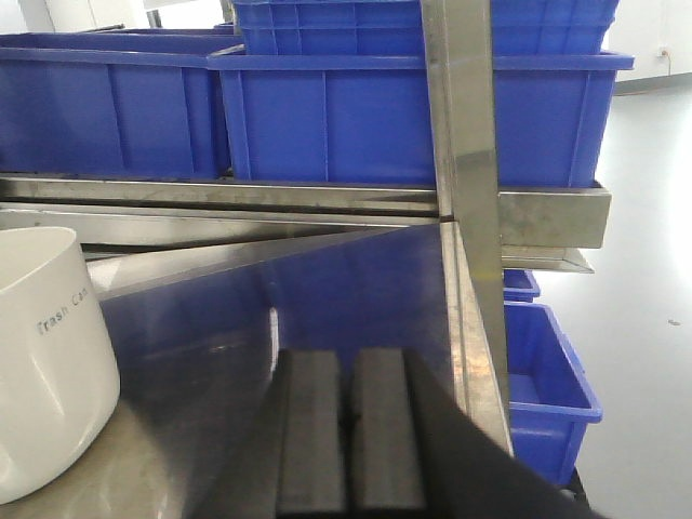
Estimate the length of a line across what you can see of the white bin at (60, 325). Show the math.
Real size ≈ 14.4 cm
Opposite edges: (60, 227), (60, 474)
Apparent size = 474 − 227 = 247 px
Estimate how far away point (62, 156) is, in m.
0.72
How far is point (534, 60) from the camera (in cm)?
54.2
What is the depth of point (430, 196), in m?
0.59
